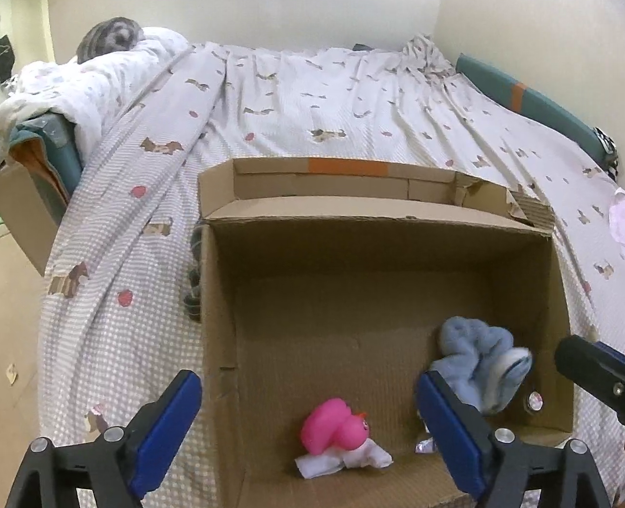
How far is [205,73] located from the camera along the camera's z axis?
0.679 metres

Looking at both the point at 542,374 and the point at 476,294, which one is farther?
the point at 476,294

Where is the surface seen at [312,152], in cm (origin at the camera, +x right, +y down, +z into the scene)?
(0.0, -18.9, 53.0)

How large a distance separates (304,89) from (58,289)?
78.4cm

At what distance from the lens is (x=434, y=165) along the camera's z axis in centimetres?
52.6

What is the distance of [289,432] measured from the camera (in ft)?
0.691

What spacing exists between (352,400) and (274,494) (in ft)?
0.339

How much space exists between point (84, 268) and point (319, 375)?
12.64 inches

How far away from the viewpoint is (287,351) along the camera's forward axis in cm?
23.9

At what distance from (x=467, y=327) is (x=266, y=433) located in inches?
7.99

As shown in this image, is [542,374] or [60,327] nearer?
[542,374]

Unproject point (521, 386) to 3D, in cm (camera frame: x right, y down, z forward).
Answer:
(21.4, 12.6, 22.3)

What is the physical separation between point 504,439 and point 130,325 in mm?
323

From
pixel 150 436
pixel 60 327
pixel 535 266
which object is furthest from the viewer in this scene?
pixel 60 327

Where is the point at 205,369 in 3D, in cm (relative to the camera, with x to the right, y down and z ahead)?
(-5.4, 5.7, 13.3)

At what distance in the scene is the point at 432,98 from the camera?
0.903m

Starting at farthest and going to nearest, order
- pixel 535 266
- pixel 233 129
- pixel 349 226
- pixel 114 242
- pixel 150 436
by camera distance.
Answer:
1. pixel 233 129
2. pixel 114 242
3. pixel 535 266
4. pixel 349 226
5. pixel 150 436

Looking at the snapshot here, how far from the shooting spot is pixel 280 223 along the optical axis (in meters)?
0.172

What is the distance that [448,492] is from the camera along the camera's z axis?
5.09 inches

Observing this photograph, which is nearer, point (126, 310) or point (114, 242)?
point (126, 310)

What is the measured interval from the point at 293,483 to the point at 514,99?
1443mm

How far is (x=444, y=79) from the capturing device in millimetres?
1146

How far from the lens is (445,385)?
92mm
